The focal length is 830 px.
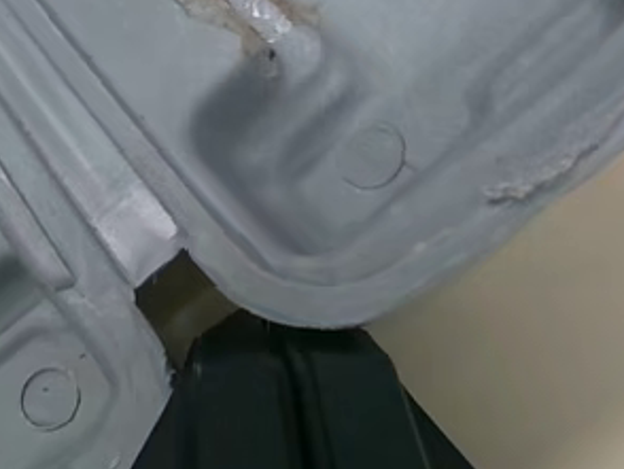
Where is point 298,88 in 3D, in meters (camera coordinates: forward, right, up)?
(0.101, -0.002, 0.017)

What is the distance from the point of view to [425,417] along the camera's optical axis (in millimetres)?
76

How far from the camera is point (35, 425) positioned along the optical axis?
94 mm

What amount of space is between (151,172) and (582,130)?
4.3 centimetres

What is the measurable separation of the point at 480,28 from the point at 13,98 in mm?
55

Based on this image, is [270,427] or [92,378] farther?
[92,378]

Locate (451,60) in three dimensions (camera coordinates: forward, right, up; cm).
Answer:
(10.0, 1.6, 2.0)

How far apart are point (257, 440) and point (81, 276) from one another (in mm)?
33

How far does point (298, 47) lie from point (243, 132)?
0.013 metres

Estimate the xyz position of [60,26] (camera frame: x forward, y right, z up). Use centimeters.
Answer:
(9.8, -3.0, 2.5)

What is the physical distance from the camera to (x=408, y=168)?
0.095m

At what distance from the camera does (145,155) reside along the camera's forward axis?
91 millimetres

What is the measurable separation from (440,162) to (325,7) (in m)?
0.027

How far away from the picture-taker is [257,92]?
9.9 centimetres

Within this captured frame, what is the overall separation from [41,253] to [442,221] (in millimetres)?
43

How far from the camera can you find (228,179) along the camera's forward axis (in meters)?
0.093

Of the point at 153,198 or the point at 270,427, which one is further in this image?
the point at 153,198

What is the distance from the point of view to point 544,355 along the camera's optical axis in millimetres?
109

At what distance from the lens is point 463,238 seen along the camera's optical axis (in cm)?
8.1

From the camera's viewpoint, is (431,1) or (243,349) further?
(431,1)

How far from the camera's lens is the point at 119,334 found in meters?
0.087
